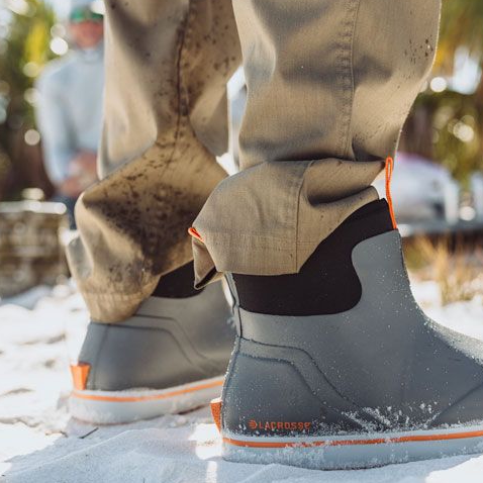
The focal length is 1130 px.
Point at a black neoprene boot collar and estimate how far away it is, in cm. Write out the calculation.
Pixel: (317, 273)
Opposite edges: (257, 313), (390, 222)
Apparent span = sqrt((390 - 257)^2 + (313 - 222)^2) = 161 px
Real span ≈ 12.5 cm
Depth = focal length * real span / apparent span = 1130 * 12.5 / 161 = 87.7 cm
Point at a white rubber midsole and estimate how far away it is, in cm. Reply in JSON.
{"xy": [437, 440], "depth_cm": 86.7}
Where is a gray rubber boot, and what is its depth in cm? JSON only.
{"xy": [398, 382], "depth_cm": 87.5}
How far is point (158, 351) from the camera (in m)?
1.04
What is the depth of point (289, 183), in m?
0.83
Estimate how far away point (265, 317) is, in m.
0.88
